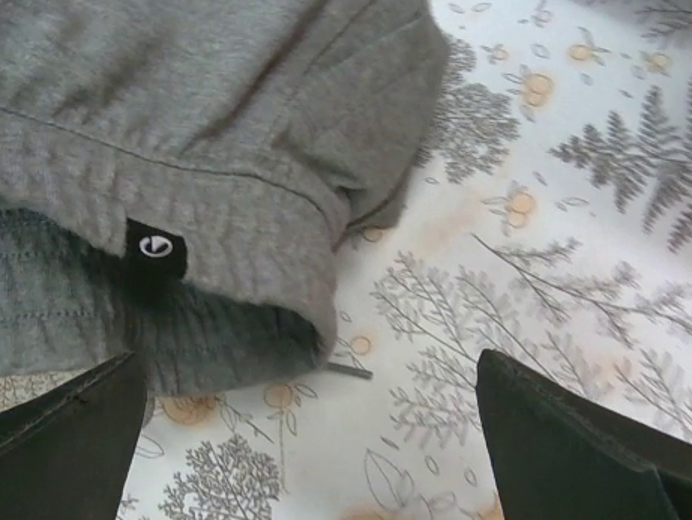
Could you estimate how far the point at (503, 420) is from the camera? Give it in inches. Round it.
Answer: It's about 5 in away.
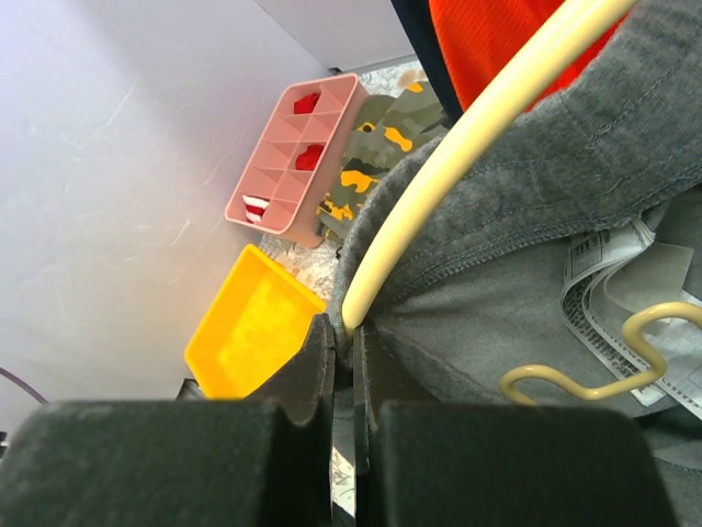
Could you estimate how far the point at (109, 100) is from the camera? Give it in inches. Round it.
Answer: It's about 28 in away.
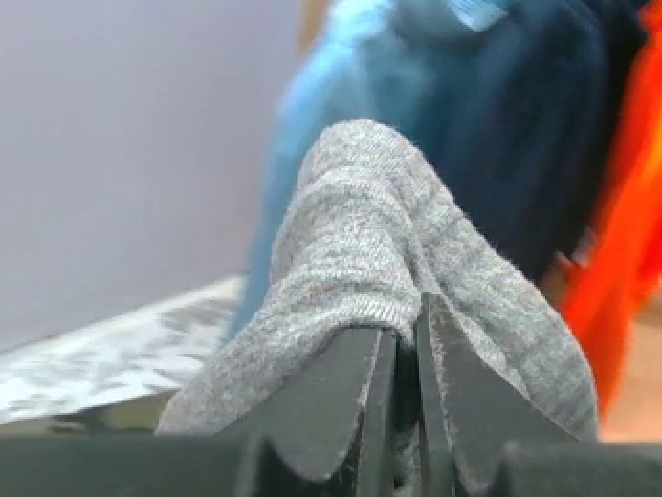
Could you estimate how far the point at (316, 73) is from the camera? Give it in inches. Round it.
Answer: It's about 17 in away.
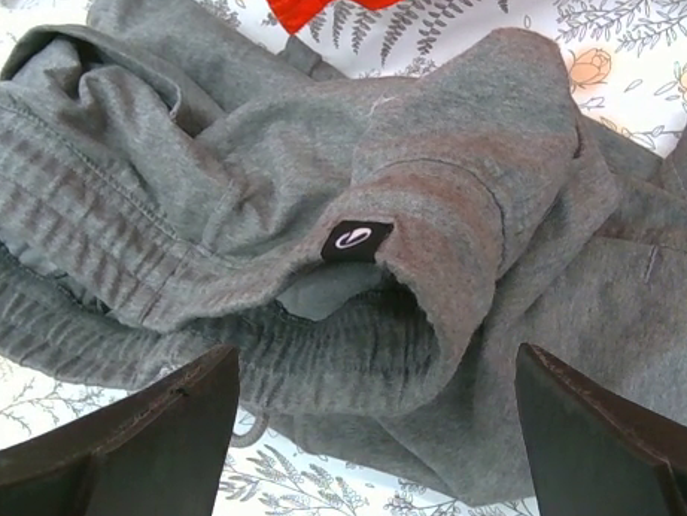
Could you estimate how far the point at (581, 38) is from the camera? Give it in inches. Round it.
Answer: It's about 11 in away.
